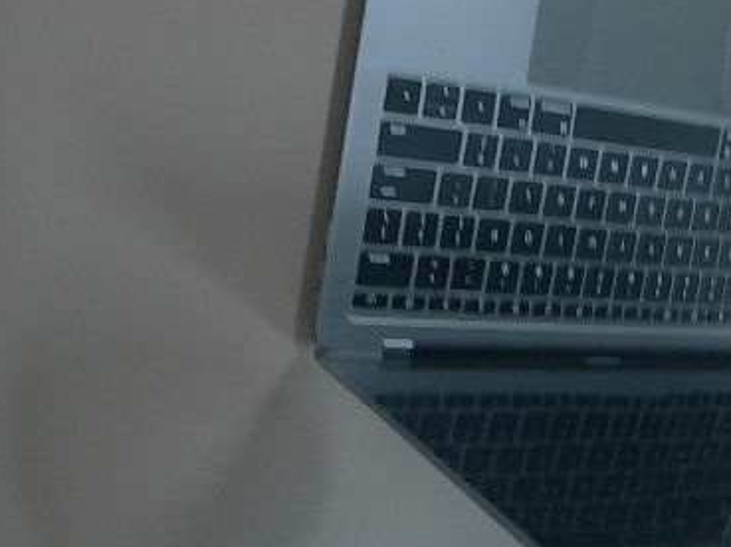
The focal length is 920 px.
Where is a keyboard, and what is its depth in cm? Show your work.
Location: (535, 209)
Edges: (574, 320), (605, 108)
Size in pixels = √((605 − 574)² + (320 − 108)²) = 214 px
Real size ≈ 10.0 cm
Distance = focal length × real size ÷ size in pixels = 920 × 10.0 ÷ 214 = 43.0 cm
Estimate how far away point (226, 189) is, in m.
0.36
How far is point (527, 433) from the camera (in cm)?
33.5
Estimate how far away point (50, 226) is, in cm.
34.0
